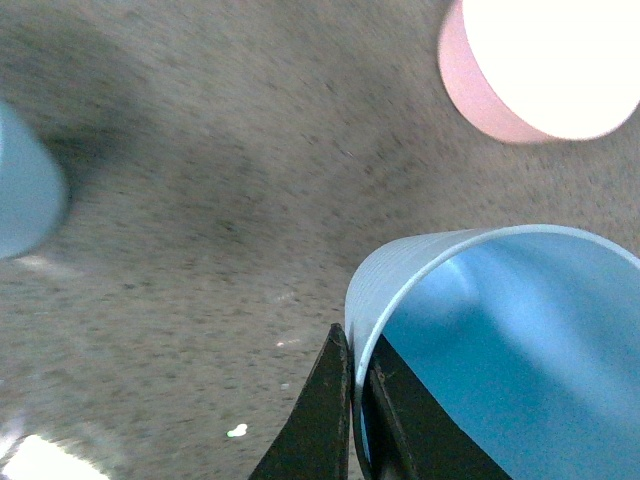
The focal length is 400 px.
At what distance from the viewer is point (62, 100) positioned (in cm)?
18.2

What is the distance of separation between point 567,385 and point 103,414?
18.3 centimetres

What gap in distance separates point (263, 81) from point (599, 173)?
22.6 centimetres

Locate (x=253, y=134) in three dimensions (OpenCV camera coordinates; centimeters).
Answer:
(-3.4, -5.7, 20.4)

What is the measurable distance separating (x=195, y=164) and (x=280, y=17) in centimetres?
9.4

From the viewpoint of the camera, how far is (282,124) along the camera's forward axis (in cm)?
20.9

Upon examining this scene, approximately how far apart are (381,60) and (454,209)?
95mm

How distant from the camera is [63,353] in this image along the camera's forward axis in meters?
0.174

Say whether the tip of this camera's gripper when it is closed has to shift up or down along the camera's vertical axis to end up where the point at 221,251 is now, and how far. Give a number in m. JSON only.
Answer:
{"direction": "up", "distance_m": 0.019}

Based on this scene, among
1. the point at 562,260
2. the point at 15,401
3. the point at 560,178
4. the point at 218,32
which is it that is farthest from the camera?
the point at 560,178

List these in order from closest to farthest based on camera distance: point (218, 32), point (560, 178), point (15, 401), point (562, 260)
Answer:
point (562, 260) → point (15, 401) → point (218, 32) → point (560, 178)

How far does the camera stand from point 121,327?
18.1 cm

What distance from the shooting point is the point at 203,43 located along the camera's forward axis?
20.2cm

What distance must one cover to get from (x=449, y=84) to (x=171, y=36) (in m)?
0.152

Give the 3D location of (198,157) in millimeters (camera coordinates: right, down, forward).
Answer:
(-60, -43, 196)

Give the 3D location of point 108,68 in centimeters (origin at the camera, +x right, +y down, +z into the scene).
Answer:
(-10.1, -8.4, 18.9)

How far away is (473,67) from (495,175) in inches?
2.73

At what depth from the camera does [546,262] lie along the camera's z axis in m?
0.111

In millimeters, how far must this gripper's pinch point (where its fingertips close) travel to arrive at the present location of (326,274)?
108

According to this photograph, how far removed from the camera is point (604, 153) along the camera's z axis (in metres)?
0.266

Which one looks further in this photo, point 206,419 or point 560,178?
point 560,178

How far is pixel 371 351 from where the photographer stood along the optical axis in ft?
0.260

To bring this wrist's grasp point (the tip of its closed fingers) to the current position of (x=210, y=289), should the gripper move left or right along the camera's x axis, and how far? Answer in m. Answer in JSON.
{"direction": "left", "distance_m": 0.061}

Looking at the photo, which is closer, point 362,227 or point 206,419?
point 206,419

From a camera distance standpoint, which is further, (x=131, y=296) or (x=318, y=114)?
(x=318, y=114)

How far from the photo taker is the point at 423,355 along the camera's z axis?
0.514 ft

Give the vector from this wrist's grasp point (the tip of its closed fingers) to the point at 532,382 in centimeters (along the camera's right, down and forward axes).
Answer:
(6.0, 2.2, 2.6)
